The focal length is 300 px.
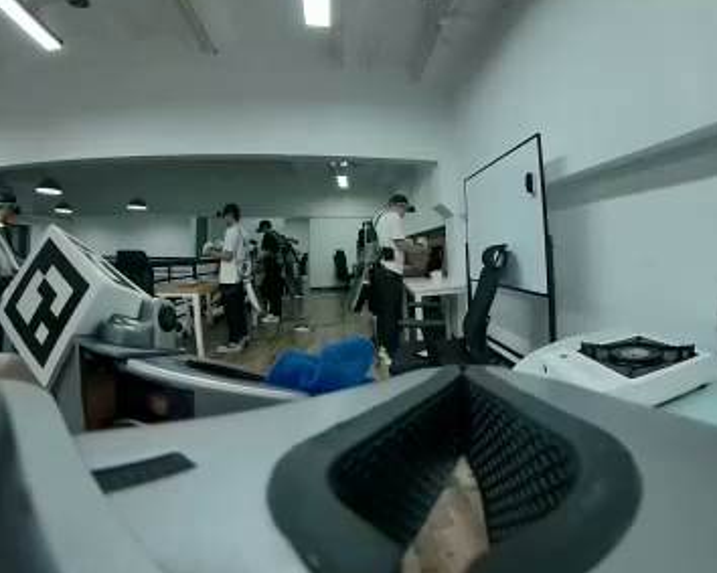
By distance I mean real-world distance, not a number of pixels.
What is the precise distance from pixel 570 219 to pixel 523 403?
6.164 ft

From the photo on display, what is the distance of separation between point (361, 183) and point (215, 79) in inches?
115.08

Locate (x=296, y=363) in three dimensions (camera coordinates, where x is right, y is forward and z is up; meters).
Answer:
(-0.037, 0.192, -0.045)

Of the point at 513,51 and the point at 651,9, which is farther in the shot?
the point at 513,51

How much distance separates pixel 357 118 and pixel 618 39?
274.0 cm

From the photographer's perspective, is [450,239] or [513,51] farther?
[450,239]

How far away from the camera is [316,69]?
9.829 ft

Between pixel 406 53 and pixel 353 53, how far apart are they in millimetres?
586

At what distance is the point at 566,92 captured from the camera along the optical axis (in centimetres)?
113.5

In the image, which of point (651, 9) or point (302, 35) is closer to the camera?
point (651, 9)

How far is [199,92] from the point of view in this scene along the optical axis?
3.00 meters

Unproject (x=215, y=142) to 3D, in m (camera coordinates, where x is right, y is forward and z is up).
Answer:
(-1.568, 3.043, 1.386)

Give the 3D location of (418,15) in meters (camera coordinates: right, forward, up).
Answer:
(0.353, 2.057, 2.410)

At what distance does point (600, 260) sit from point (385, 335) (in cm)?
197.6

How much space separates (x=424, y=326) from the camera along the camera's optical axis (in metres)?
1.58

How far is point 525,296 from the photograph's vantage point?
2.07 meters

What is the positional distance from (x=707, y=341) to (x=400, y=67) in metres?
3.78

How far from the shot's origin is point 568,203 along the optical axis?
1.47 meters

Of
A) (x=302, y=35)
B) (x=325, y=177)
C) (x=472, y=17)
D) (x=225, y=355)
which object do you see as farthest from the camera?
(x=325, y=177)

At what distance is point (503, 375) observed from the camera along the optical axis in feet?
0.33

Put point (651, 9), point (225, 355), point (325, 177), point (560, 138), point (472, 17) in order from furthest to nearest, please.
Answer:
point (325, 177) → point (225, 355) → point (472, 17) → point (560, 138) → point (651, 9)

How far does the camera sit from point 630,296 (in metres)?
1.08

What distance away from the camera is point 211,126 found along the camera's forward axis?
3032 mm
